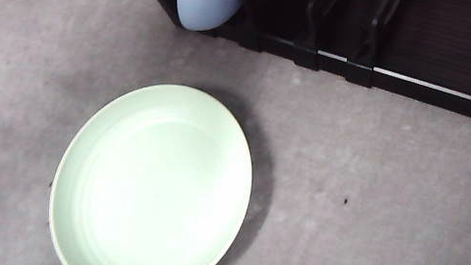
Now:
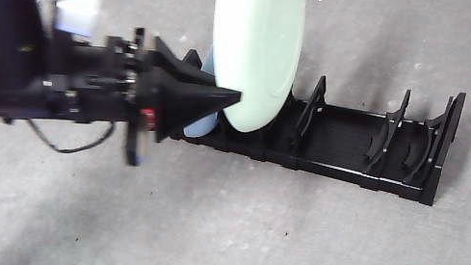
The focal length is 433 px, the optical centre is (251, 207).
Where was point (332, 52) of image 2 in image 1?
out of view
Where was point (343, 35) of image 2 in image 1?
out of view
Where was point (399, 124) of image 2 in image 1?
out of view
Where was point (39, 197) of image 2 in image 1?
[4, 116]
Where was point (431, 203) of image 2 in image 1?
out of view
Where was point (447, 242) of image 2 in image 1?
out of view
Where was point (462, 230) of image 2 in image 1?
out of view
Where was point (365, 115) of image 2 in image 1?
out of view
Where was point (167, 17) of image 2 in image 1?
out of view
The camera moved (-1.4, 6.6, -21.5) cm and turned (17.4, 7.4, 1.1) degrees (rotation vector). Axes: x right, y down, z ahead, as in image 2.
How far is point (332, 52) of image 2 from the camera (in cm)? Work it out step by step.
Same point in image 1: out of view, so can't triangulate
Depth by eye ≈ 70.9 cm
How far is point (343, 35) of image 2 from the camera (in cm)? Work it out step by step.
Same point in image 1: out of view, so can't triangulate
Depth by eye ≈ 72.6 cm
